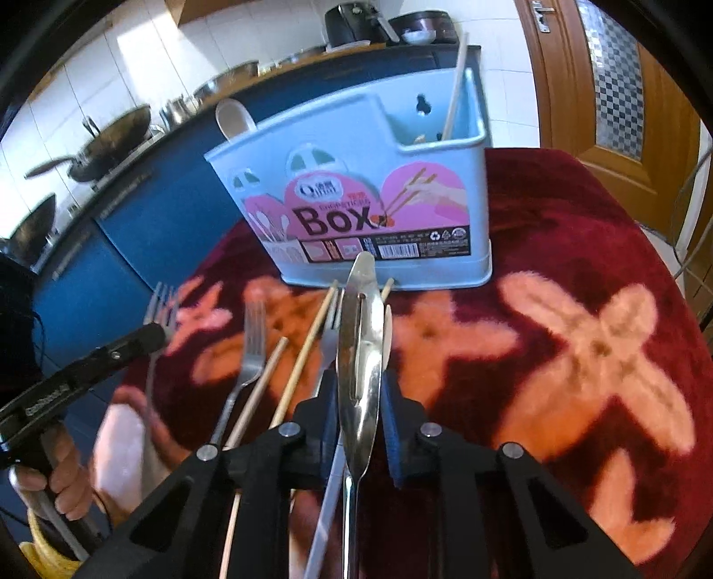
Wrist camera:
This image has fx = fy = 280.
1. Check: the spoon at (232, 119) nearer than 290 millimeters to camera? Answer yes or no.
yes
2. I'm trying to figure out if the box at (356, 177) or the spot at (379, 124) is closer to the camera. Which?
spot at (379, 124)
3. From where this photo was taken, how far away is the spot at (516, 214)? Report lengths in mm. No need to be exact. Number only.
220
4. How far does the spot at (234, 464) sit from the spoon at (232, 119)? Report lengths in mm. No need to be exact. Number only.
244
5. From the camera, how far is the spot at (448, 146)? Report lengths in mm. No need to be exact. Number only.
114
